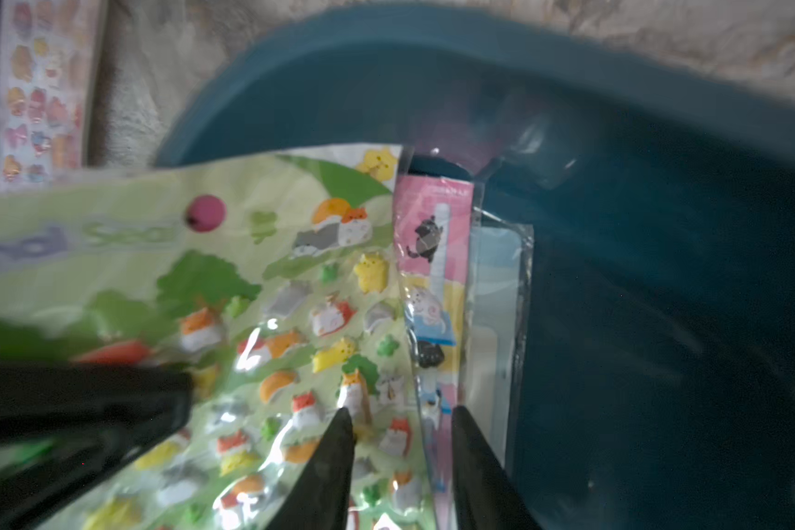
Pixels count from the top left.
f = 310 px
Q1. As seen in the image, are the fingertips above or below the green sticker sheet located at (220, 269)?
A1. below

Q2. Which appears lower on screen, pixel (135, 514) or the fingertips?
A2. pixel (135, 514)

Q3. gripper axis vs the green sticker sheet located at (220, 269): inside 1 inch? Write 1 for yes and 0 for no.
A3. 0

